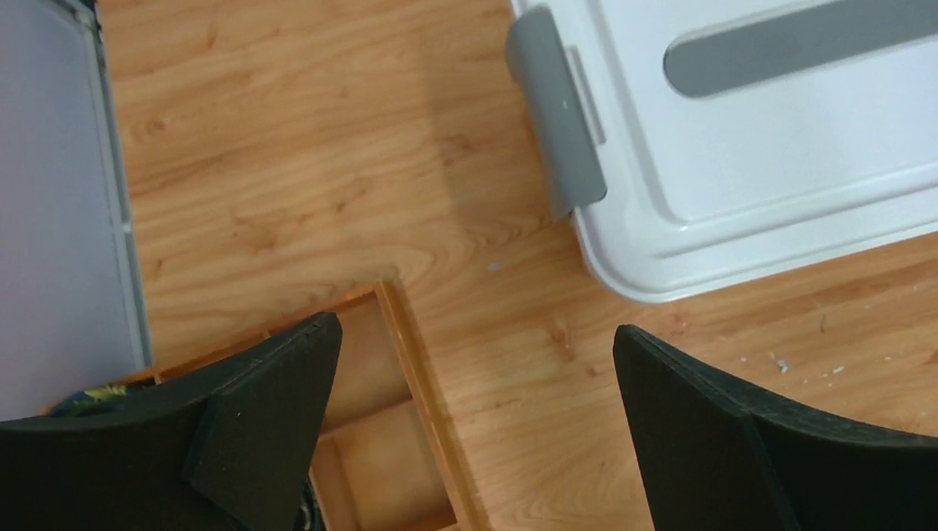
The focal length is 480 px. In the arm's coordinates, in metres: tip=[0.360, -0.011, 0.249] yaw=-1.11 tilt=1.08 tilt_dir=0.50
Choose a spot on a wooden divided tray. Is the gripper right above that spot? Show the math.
Wooden divided tray: pixel (388, 476)
Going straight down, the gripper lands at: (497, 353)
Offset right in the image ≈ -0.082 m
Offset up in the image ≈ -0.093 m
Image right, in the arm's axes = (cos(yaw), sin(yaw)) = (cos(-1.11), sin(-1.11)) = (0.445, -0.896)
Image up, in the arm's axes = (-sin(yaw), cos(yaw)) = (0.896, 0.445)
Move = offset right × image right + offset up × image up = -0.082 × (0.445, -0.896) + (-0.093) × (0.896, 0.445) = (-0.120, 0.032) m
New position = tip + move = (0.360, -0.011) + (-0.120, 0.032) = (0.240, 0.021) m
Distance to move = √((-0.120)² + 0.032²) = 0.124 m
Lined up (within 0.02 m)? 0.124 ≥ 0.02, so no
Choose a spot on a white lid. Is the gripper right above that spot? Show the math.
White lid: pixel (770, 176)
Going straight down, the gripper lands at: (497, 353)
Offset right in the image ≈ 0.133 m
Offset up in the image ≈ 0.079 m
Image right, in the arm's axes = (cos(yaw), sin(yaw)) = (cos(-1.11), sin(-1.11)) = (0.445, -0.896)
Image up, in the arm's axes = (-sin(yaw), cos(yaw)) = (0.896, 0.445)
Move = offset right × image right + offset up × image up = 0.133 × (0.445, -0.896) + 0.079 × (0.896, 0.445) = (0.130, -0.084) m
New position = tip + move = (0.360, -0.011) + (0.130, -0.084) = (0.490, -0.095) m
Distance to move = √(0.130² + (-0.084)²) = 0.155 m
Lined up (within 0.02 m)? 0.155 ≥ 0.02, so no
